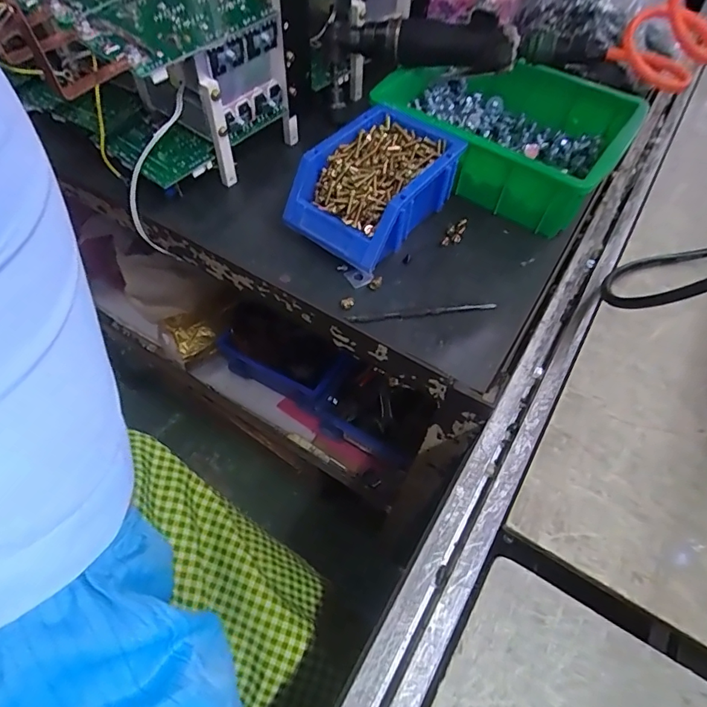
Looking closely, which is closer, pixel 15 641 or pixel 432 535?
pixel 15 641

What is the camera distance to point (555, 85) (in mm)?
508

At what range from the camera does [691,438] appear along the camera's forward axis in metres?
0.375

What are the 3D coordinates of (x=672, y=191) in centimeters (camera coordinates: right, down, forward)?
(36.4, -18.5, 53.5)

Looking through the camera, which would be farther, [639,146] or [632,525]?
[639,146]

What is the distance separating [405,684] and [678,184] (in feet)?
1.901

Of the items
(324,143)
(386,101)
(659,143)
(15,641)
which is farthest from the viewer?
(659,143)

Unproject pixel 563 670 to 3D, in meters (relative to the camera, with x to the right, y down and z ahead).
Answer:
(0.128, 0.193, 0.286)

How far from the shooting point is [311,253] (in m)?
0.450

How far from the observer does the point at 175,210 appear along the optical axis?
0.471 meters

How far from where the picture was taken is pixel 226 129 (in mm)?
456

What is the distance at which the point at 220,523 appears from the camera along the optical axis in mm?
431

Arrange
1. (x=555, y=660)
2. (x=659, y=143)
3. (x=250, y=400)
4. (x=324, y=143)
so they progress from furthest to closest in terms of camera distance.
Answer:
(x=250, y=400) > (x=659, y=143) > (x=324, y=143) > (x=555, y=660)

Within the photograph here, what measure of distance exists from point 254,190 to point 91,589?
429 mm

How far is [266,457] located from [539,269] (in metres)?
0.750

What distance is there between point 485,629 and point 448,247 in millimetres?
330

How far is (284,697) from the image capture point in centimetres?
38.9

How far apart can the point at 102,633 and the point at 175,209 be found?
40.3 centimetres

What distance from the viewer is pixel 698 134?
1.997ft

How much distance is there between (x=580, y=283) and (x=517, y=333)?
124mm

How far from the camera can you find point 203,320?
831 millimetres

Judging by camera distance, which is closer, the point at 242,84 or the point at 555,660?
the point at 555,660

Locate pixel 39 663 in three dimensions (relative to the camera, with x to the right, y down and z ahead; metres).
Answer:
(-0.101, 0.100, 0.152)
